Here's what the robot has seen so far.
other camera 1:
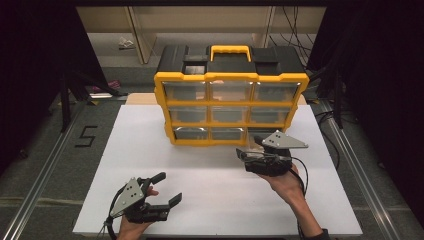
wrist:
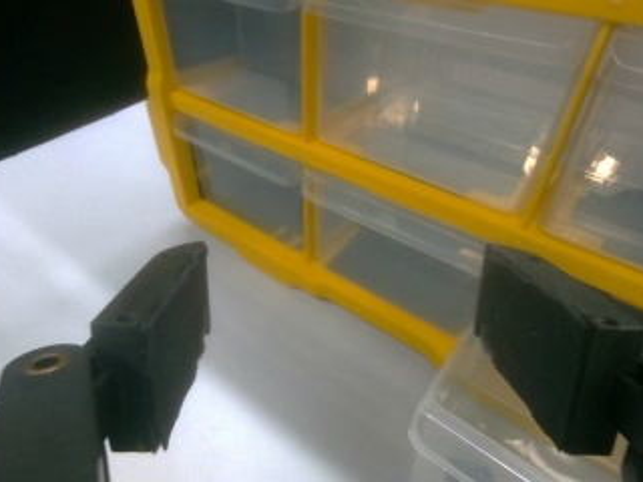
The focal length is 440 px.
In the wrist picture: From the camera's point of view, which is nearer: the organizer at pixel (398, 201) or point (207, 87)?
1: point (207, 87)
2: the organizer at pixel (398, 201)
2
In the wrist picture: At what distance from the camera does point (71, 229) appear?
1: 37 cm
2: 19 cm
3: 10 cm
1
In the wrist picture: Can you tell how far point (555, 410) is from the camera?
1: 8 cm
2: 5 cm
1
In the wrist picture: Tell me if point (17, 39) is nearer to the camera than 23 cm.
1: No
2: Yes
1
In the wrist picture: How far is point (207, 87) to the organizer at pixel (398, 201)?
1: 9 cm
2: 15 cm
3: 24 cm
2
